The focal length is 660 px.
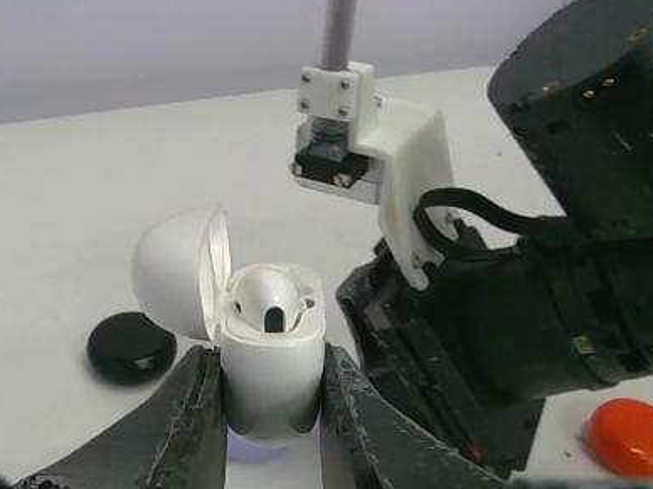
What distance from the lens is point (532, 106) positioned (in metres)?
0.177

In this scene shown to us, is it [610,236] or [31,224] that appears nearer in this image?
[610,236]

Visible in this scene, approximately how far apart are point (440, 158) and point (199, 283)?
15.7 centimetres

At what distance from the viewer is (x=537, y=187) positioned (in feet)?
2.000

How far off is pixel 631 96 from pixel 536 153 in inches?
1.13

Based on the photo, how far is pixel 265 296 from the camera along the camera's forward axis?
0.125 metres

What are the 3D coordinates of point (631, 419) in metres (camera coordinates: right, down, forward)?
(0.165, 0.095, 0.365)

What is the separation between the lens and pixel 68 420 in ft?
1.059

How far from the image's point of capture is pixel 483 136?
2.235 ft

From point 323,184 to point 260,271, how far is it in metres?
0.120

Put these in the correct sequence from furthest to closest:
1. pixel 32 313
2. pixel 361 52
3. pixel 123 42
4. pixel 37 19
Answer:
pixel 361 52 → pixel 123 42 → pixel 37 19 → pixel 32 313

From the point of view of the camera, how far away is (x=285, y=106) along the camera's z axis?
0.671 m

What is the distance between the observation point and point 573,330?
223mm

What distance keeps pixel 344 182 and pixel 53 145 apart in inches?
15.20

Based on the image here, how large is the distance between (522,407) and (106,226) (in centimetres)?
31.8

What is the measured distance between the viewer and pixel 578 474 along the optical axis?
0.352 metres

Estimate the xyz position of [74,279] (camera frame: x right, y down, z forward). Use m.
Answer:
(-0.161, 0.023, 0.411)

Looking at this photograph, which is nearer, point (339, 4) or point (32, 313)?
point (339, 4)

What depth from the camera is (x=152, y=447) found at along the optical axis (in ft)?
0.277

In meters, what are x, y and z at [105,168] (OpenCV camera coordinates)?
(-0.179, -0.061, 0.525)

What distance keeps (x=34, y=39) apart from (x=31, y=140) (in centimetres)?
9.0

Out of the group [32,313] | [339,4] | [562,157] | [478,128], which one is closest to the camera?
[562,157]

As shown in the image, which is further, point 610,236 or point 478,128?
point 478,128
